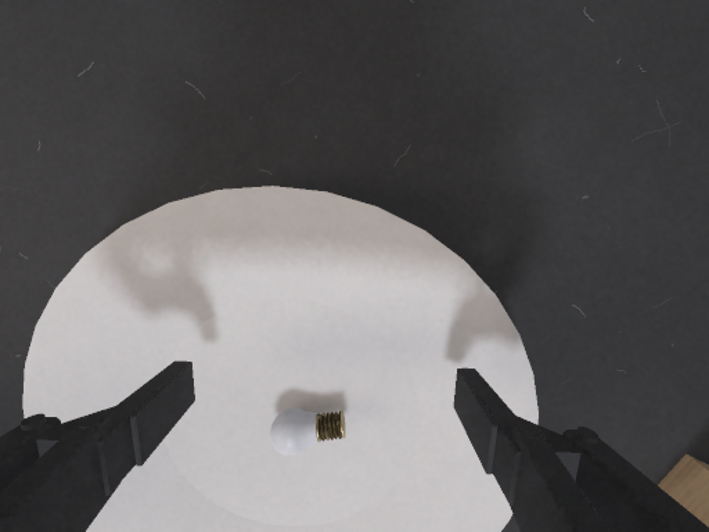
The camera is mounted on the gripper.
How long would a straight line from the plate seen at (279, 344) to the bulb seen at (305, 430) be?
3.9 cm

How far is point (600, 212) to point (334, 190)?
11.6 cm

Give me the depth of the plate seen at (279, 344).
14.2 cm

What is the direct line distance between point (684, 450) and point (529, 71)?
20.7 cm

